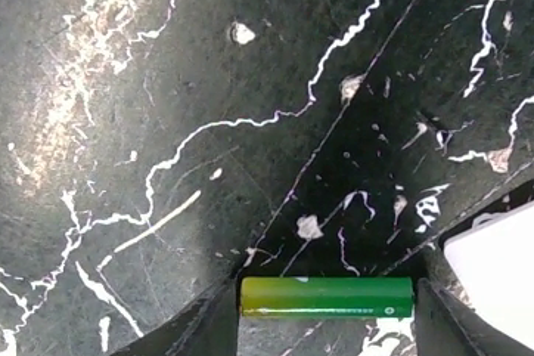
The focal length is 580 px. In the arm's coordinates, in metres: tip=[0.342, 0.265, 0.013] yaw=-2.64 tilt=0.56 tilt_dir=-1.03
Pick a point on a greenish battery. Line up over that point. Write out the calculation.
Greenish battery: pixel (326, 294)
Going straight down, the gripper lands at: (329, 294)
Error right in the picture ≈ -0.001 m
Error up in the picture ≈ 0.003 m
Picture right, in the arm's axes = (cos(yaw), sin(yaw)) = (cos(-2.64), sin(-2.64)) = (-0.877, -0.481)
Picture up, in the arm's axes = (-sin(yaw), cos(yaw)) = (0.481, -0.877)
Move = error right · picture right + error up · picture up = -0.001 · (-0.877, -0.481) + 0.003 · (0.481, -0.877) = (0.002, -0.002) m
New position = tip + move = (0.342, 0.265) + (0.002, -0.002) = (0.344, 0.263) m
Length of the move = √(0.002² + (-0.002)²) = 0.003 m
Lined up before the move (within 0.02 m)? 0.003 < 0.02, so yes
